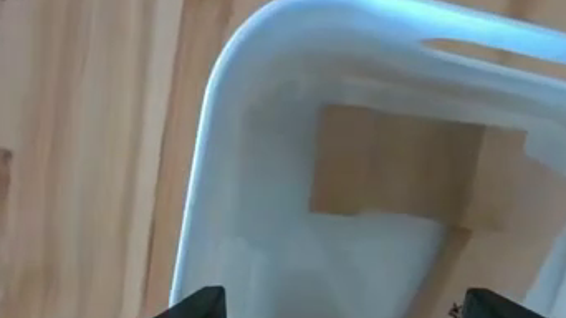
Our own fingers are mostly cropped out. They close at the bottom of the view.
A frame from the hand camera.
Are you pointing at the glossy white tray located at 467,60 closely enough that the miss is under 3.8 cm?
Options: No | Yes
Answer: No
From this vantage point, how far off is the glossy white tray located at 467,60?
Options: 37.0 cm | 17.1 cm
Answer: 17.1 cm
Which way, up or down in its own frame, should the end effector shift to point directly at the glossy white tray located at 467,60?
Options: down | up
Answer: up
